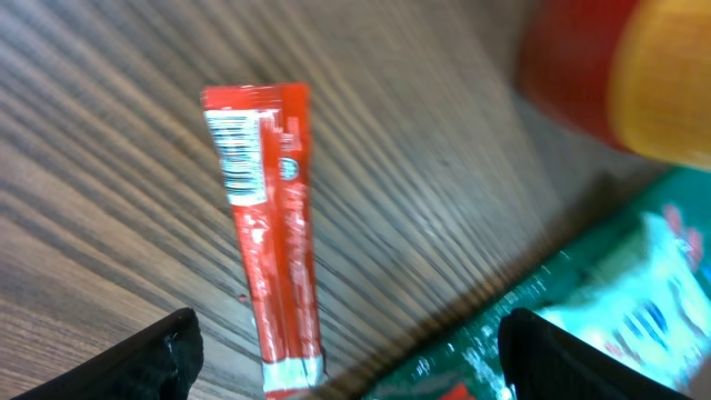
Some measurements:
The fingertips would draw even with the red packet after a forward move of 4.8 centimetres.
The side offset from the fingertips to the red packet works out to 3.2 centimetres left.
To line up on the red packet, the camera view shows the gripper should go up.
